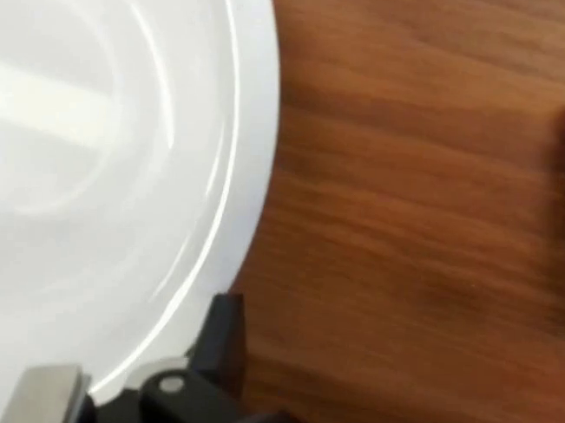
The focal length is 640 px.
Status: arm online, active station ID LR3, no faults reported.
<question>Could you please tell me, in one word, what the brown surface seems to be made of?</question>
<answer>Wood</answer>
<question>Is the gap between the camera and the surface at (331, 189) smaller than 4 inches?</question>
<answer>no</answer>
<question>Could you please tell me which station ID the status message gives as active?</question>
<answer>The active station ID is LR3.</answer>
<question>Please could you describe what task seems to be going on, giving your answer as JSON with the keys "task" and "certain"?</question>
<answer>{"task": "gripper positioned at the edge of a white plate, possibly to pick it up or move it", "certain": false}</answer>
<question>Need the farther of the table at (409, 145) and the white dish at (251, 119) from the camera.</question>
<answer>the table</answer>
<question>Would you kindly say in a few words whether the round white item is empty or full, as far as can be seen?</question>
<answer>Empty in the visible part</answer>
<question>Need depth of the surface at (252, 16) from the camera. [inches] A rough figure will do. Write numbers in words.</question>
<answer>six inches</answer>
